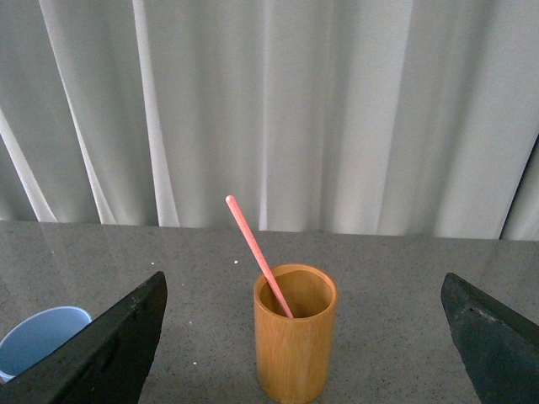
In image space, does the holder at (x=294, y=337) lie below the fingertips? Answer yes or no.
Yes.
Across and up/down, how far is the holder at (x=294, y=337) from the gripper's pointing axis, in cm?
1.3 centimeters right; 18.3 centimeters down.
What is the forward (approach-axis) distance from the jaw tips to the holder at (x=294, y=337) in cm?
12.6 centimeters.
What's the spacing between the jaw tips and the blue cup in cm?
35.1 centimeters.
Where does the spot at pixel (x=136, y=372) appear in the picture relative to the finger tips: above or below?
Below.
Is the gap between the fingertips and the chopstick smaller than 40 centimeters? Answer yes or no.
Yes.
